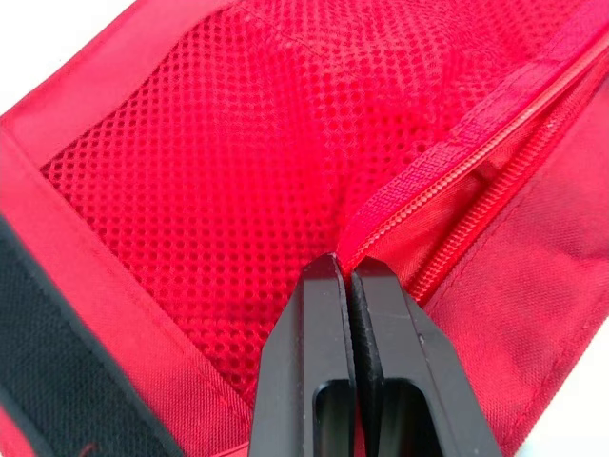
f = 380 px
the point at (280, 19) distance from viewpoint: 5.2 in.
camera depth of the black strip near (52, 370): 4.1 in.
the zip near (447, 157) observed depth: 3.6 in.
